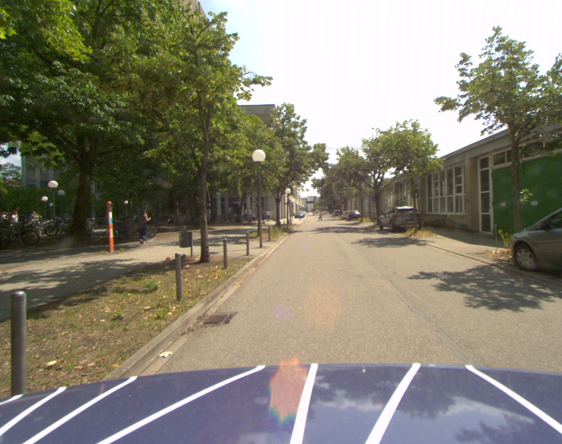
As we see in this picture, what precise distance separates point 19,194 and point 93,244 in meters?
59.2

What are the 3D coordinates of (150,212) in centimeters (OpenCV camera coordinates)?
(-2215, -178, 5580)

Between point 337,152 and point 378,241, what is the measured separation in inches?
564

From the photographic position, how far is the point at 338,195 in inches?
2393

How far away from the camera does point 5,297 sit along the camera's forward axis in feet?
20.7

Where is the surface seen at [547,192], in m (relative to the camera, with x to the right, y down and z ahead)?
(10.42, -1.12, 10.54)

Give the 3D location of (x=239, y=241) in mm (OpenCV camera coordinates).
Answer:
(-1988, 1019, 15990)

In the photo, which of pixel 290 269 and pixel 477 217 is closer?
pixel 290 269

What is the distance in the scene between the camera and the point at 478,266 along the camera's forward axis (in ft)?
25.9

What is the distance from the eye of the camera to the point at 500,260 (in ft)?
26.5

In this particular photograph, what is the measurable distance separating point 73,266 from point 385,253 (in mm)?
9864

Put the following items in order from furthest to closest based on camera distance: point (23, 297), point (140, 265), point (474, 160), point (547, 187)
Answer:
point (474, 160) → point (547, 187) → point (140, 265) → point (23, 297)

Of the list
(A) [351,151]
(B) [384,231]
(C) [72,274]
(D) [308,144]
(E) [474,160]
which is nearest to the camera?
(C) [72,274]

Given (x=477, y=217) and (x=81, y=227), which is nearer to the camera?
(x=477, y=217)

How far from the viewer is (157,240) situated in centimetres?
1719

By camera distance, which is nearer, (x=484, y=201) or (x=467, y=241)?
(x=467, y=241)

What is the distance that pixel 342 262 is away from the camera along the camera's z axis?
9447mm

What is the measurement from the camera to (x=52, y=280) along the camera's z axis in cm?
766

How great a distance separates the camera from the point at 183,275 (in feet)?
26.0

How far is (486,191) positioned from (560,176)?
5587 millimetres

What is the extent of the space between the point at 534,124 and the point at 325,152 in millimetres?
20526

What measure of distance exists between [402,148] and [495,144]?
4.20 meters

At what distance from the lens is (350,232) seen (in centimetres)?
2109
